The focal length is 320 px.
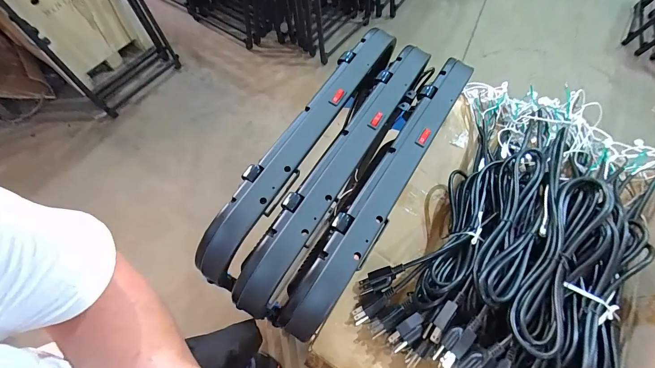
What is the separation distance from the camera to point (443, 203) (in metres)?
0.527

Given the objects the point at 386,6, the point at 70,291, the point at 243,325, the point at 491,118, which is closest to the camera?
the point at 70,291

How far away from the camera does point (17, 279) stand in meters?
0.216

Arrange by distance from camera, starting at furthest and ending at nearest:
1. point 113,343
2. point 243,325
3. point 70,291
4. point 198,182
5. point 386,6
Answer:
1. point 386,6
2. point 198,182
3. point 243,325
4. point 113,343
5. point 70,291

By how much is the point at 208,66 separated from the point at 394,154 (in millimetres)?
1826

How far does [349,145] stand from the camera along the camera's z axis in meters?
0.407

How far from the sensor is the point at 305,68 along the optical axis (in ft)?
5.961

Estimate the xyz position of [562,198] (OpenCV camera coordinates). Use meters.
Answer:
(0.309, 0.020, 0.415)

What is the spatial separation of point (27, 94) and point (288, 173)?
208.7cm

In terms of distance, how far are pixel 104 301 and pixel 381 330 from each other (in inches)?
12.59

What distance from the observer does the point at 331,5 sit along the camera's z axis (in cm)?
206.5

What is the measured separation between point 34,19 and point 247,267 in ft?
5.979

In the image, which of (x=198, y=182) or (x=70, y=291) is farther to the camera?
(x=198, y=182)

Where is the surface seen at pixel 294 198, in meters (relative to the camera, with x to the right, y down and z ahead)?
(-0.039, 0.017, 0.377)

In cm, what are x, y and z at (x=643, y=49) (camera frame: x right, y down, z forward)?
(189.1, -80.7, 189.0)

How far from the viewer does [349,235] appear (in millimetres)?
353

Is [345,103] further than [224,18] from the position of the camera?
No

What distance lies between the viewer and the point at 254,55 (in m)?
1.885

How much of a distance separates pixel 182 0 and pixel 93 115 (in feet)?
3.242

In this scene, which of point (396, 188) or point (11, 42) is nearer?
point (396, 188)

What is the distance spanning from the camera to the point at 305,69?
1806 mm

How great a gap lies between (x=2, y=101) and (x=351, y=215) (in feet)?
7.094

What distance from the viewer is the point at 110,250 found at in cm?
28.8
